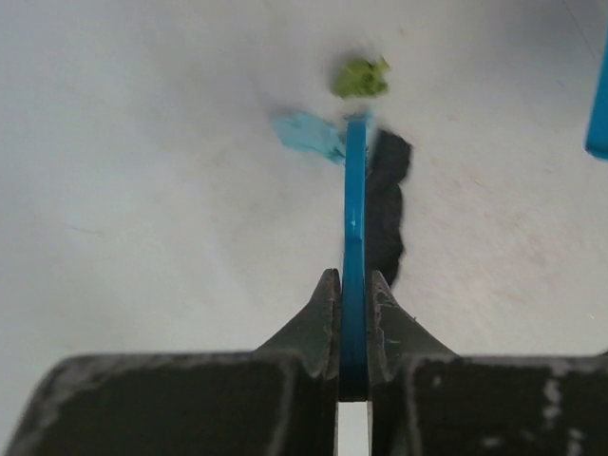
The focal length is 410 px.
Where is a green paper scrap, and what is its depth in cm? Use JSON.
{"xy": [359, 83], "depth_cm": 31.5}
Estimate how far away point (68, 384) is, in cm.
3.4
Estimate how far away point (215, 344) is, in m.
0.353
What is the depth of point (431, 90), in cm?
32.2
